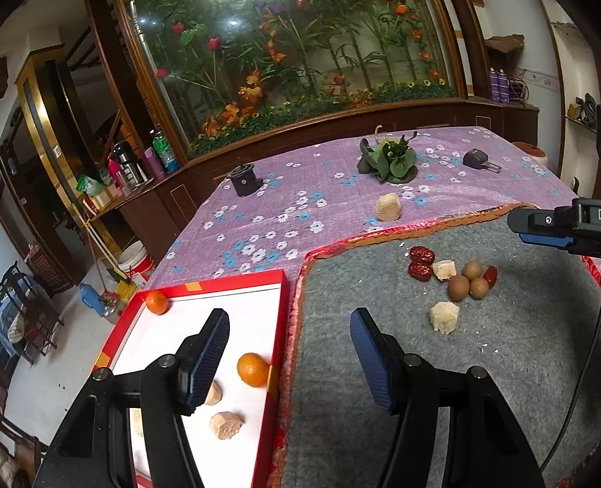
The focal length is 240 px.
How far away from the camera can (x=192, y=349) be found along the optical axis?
0.077 meters

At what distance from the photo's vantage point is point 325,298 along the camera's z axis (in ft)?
0.833

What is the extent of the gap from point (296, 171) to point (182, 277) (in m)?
0.377

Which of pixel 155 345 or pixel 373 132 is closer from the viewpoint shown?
pixel 155 345

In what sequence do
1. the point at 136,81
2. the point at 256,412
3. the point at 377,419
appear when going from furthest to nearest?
the point at 136,81
the point at 256,412
the point at 377,419

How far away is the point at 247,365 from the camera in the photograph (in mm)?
181

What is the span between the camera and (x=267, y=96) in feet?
3.886

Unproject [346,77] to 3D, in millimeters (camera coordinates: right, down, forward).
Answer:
(271, -933, 1120)

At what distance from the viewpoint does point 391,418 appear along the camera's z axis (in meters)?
0.140

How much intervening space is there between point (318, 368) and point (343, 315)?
0.201 ft

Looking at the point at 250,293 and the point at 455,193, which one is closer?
the point at 250,293

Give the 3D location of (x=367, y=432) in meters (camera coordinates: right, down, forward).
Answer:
(0.052, 0.140, 0.136)

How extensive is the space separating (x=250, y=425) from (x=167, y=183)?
1.509 metres

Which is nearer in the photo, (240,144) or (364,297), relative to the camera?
(364,297)

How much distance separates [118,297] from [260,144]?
172.3 centimetres

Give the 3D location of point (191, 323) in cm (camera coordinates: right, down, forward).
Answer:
(-13.9, 10.2, 27.8)

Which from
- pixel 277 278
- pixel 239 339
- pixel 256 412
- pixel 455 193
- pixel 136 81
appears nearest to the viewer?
pixel 256 412

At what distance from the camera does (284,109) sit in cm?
124.7

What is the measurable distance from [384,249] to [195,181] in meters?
1.441

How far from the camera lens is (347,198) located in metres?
0.415

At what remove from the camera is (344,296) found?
25.1 centimetres

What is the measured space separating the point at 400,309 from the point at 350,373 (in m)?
0.081

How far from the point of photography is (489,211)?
26.8 centimetres
